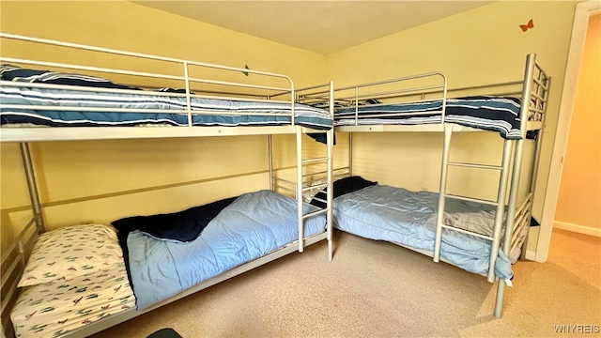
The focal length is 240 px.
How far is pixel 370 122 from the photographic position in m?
2.44

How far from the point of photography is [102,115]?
4.26ft

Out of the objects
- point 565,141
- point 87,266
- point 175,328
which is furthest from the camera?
point 565,141

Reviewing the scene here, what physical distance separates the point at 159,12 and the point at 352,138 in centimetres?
292

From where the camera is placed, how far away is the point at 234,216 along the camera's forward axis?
2.49m

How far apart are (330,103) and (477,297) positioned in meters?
2.08

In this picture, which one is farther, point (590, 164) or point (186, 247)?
point (590, 164)

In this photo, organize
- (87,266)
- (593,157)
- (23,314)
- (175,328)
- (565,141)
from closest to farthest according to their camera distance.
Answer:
(23,314)
(87,266)
(175,328)
(565,141)
(593,157)

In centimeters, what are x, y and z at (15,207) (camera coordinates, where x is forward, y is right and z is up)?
(193, -225, -31)

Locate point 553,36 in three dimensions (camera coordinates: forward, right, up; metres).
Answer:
(2.25, 2.33, 1.22)

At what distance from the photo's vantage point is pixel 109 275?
152cm

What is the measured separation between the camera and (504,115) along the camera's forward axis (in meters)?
1.61

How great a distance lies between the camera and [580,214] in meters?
3.17

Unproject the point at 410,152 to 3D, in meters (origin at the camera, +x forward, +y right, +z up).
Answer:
(3.32, 1.50, 0.22)

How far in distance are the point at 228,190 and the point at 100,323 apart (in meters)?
1.87

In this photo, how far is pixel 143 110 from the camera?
137 centimetres

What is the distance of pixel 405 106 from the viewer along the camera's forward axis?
7.20 ft

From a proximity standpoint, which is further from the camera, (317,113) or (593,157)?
(593,157)

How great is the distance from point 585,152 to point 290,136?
150 inches

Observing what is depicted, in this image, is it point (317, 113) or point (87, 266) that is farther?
point (317, 113)

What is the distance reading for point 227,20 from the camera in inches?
108

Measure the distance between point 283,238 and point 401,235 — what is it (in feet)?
3.52

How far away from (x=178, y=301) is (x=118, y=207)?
1143mm
